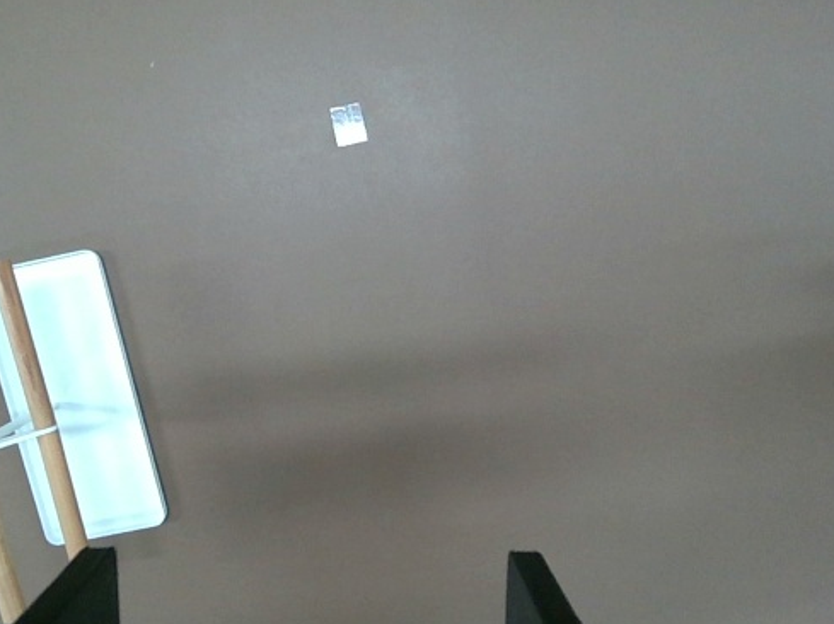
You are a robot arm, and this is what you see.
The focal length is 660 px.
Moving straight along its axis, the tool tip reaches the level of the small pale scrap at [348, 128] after 374 millimeters.
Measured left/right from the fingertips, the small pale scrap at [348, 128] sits 3 millimeters to the right.
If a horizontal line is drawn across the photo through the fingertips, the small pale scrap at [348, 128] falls above it.
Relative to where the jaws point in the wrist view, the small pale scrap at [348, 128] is 176 millimeters up.
